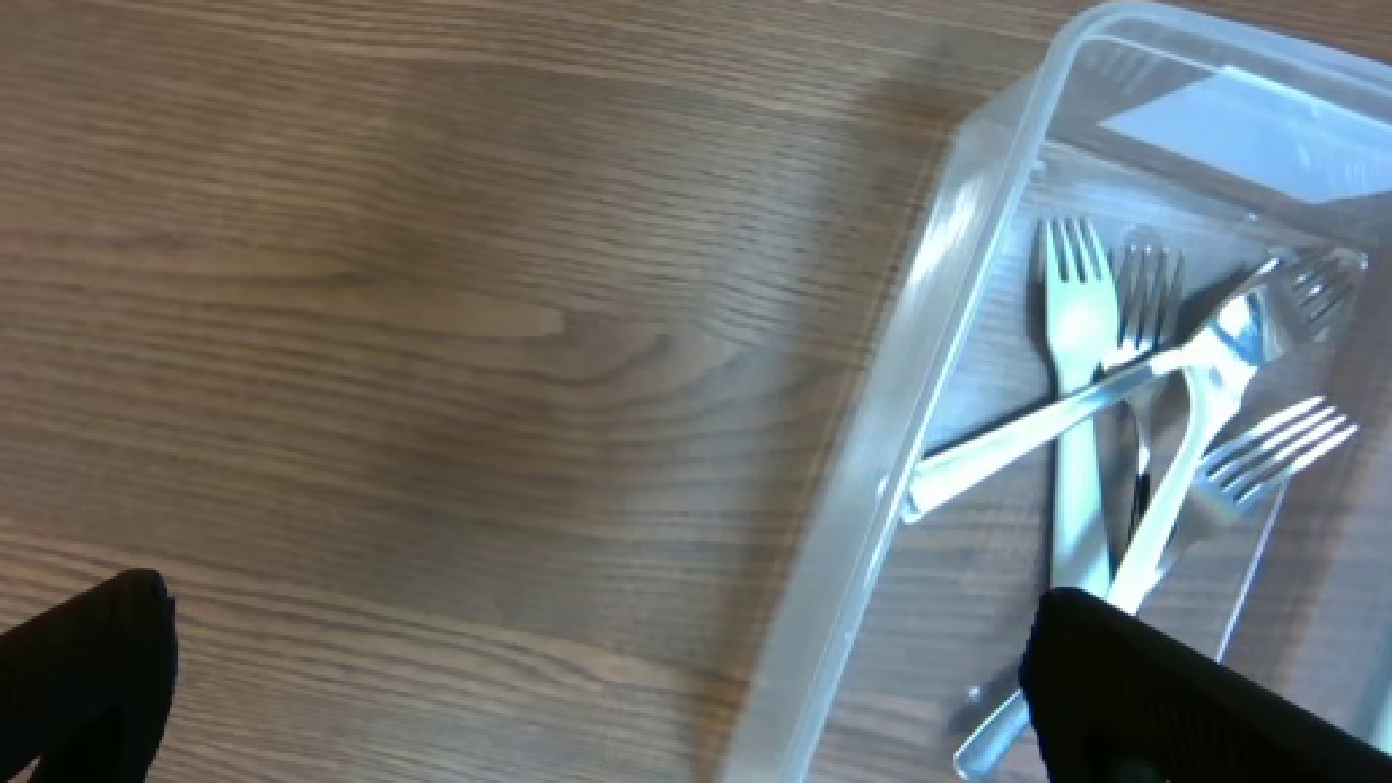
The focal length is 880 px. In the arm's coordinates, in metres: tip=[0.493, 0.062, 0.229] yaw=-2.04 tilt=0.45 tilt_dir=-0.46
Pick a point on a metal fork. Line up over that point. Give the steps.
Metal fork: at (1245, 469)
Where the gripper would land: (608, 394)
Gap right in the picture ≈ 0.239 m
Gap up in the picture ≈ -0.025 m
Picture right, in the arm's axes = (cos(yaw), sin(yaw)) = (cos(-2.04), sin(-2.04)) = (-0.452, -0.892)
Picture up, in the arm's axes = (-sin(yaw), cos(yaw)) = (0.892, -0.452)
Move = gap right * picture right + gap up * picture up = 0.239 * (-0.452, -0.892) + (-0.025) * (0.892, -0.452) = (-0.130, -0.202) m
Goal = tip + move = (0.493, 0.062) + (-0.130, -0.202) = (0.363, -0.140) m
Distance to move = sqrt((-0.130)^2 + (-0.202)^2) = 0.240 m
Lined up before the move (within 0.02 m)? 0.240 >= 0.02, so no
